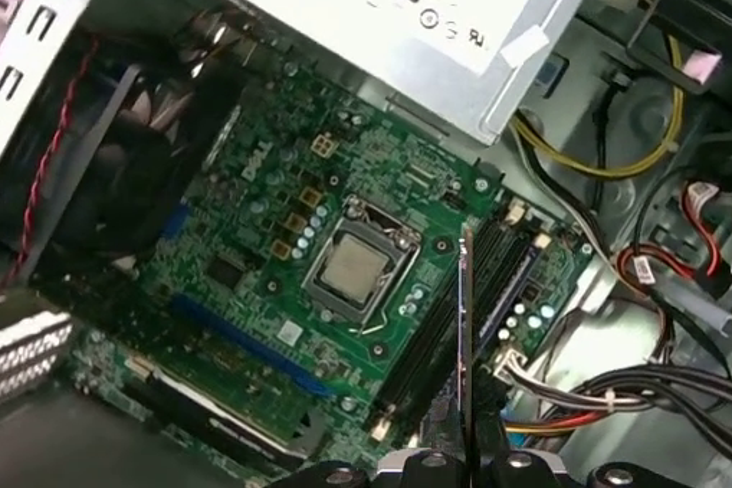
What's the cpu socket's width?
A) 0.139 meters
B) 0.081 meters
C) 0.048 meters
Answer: C) 0.048 meters
